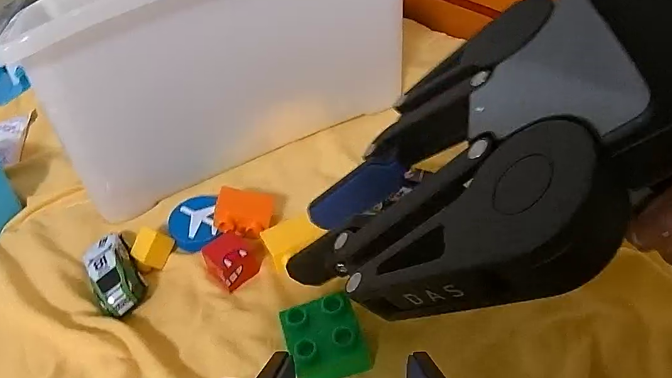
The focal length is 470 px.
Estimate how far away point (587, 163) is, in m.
0.092
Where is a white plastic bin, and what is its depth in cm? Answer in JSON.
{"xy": [225, 50], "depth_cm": 24.3}
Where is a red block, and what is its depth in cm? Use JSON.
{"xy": [232, 260], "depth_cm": 22.5}
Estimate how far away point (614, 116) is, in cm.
9.2
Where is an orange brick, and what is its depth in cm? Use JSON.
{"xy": [245, 210], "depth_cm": 24.8}
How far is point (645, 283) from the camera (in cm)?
20.3
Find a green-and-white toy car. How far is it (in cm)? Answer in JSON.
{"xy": [115, 274], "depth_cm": 22.1}
